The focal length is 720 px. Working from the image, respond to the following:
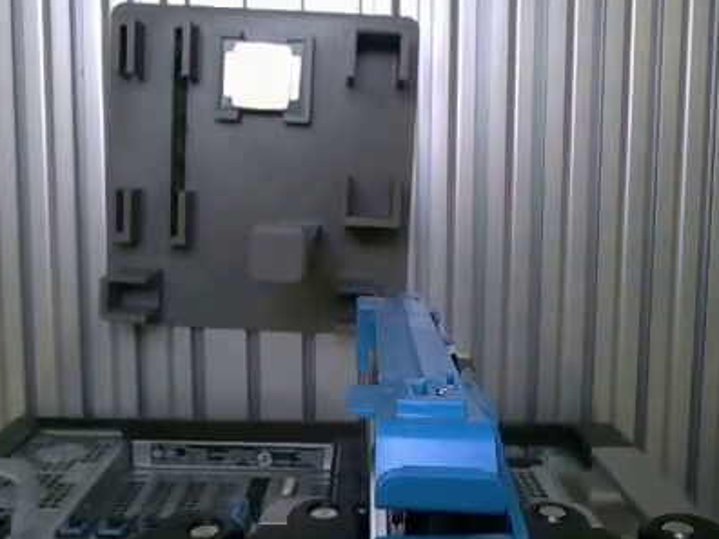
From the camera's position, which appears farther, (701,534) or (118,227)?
(118,227)

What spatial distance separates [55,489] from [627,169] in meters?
0.42

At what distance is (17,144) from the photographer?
0.49 m

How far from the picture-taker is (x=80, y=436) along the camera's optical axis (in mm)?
495

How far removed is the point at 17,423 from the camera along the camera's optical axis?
0.49m

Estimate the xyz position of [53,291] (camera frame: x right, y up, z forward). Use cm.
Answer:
(-21.2, -1.5, 49.6)

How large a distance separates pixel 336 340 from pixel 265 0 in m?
0.24

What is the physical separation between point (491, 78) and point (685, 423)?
282 mm

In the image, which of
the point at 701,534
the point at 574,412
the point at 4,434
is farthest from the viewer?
the point at 574,412

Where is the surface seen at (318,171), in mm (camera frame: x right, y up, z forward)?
(-28, 67, 486)

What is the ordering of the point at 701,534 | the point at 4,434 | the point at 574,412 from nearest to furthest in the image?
the point at 701,534
the point at 4,434
the point at 574,412

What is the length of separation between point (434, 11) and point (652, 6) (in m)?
0.15

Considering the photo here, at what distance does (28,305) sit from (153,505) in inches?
6.95

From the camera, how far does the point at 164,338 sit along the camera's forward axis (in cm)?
50.3

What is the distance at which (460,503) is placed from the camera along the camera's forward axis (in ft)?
0.37

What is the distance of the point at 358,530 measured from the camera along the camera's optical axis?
0.368 feet

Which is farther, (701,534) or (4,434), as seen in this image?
(4,434)

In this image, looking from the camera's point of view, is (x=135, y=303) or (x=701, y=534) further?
(x=135, y=303)

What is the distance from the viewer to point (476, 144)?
19.39 inches

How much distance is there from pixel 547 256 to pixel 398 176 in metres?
0.12

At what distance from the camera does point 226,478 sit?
0.47 metres

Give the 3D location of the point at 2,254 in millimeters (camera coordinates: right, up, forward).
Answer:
(-246, 10, 492)

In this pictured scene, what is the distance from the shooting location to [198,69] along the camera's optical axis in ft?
1.56
